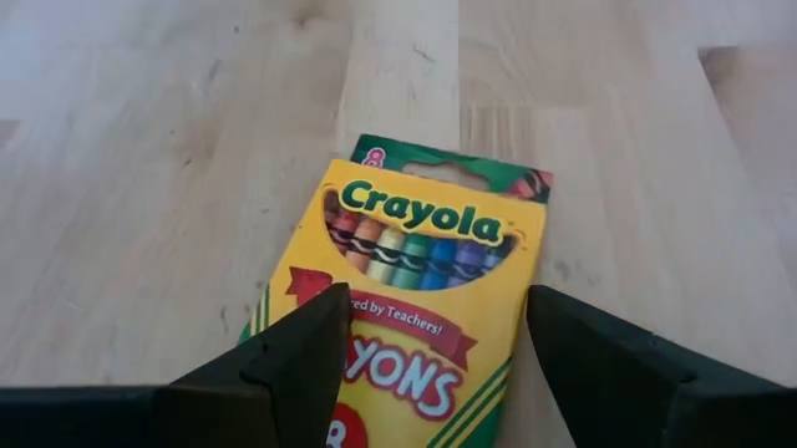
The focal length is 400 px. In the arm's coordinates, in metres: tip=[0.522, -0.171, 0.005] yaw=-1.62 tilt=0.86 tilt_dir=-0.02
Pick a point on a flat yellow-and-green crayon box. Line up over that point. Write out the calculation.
Flat yellow-and-green crayon box: pixel (417, 299)
Spot straight below the gripper: (439, 298)
Offset right in the image ≈ -0.005 m
Offset up in the image ≈ -0.002 m
Image right, in the arm's axes = (cos(yaw), sin(yaw)) = (cos(-1.62), sin(-1.62)) = (-0.049, -0.999)
Image up, in the arm's axes = (-sin(yaw), cos(yaw)) = (0.999, -0.049)
Move = offset right × image right + offset up × image up = -0.005 × (-0.049, -0.999) + (-0.002) × (0.999, -0.049) = (-0.002, 0.005) m
Goal = tip + move = (0.522, -0.171) + (-0.002, 0.005) = (0.520, -0.166) m
Length of the move = √((-0.002)² + 0.005²) = 0.005 m
Lined up before moving (within 0.02 m)? 0.005 < 0.02, so yes
